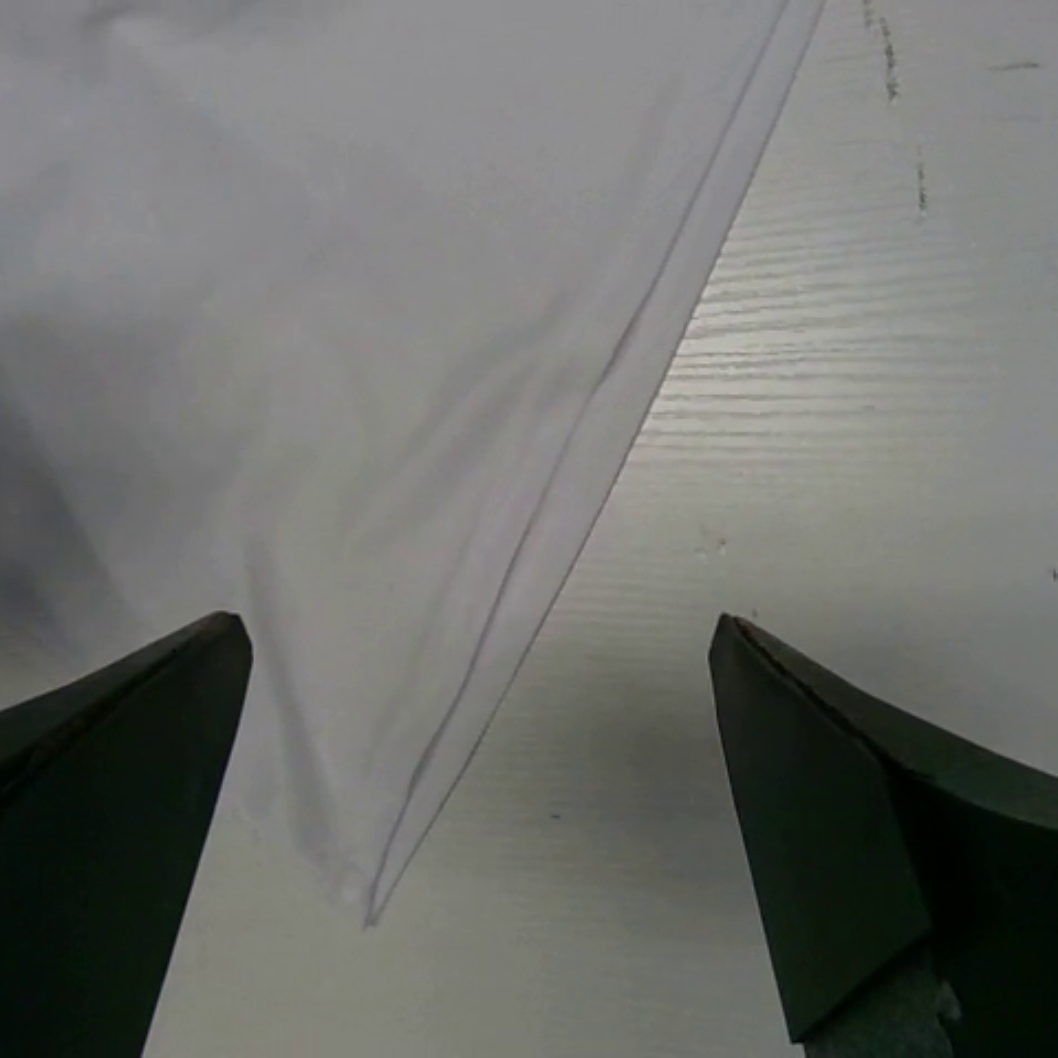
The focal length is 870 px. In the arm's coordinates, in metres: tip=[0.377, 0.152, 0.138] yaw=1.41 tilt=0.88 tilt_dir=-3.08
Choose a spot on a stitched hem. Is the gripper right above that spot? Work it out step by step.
Stitched hem: pixel (534, 571)
Going straight down, the gripper lands at: (600, 583)
Offset right in the image ≈ -0.021 m
Offset up in the image ≈ 0.004 m
Image right, in the arm's axes = (cos(yaw), sin(yaw)) = (cos(1.41), sin(1.41)) = (0.160, 0.987)
Image up, in the arm's axes = (-sin(yaw), cos(yaw)) = (-0.987, 0.160)
Move = offset right · image right + offset up · image up = -0.021 · (0.160, 0.987) + 0.004 · (-0.987, 0.160) = (-0.007, -0.020) m
Target = tip + move = (0.377, 0.152) + (-0.007, -0.020) = (0.370, 0.132) m
Distance to move = √((-0.007)² + (-0.020)²) = 0.021 m
Lined up (within 0.02 m)? 0.021 ≥ 0.02, so no
